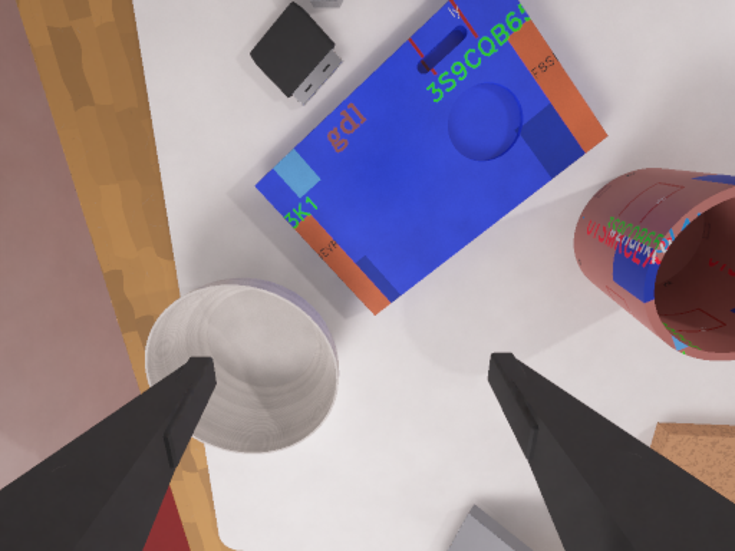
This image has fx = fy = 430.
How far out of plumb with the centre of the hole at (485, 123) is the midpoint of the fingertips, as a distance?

8.8 cm

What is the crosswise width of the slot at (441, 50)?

0.8 cm

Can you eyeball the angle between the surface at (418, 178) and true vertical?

90 deg

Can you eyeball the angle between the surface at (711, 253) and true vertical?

1 deg

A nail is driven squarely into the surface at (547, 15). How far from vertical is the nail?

0 deg

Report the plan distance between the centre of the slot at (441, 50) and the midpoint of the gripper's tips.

10.4 cm

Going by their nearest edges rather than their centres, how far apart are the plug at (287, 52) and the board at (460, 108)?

1.5 cm

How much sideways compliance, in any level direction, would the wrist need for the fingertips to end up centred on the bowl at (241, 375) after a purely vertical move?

11.8 cm

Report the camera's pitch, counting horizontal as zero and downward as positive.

71 deg

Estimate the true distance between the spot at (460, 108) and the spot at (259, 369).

22.4 cm

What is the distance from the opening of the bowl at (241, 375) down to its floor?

4.7 cm

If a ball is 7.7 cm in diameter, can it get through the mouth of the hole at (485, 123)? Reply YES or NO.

NO

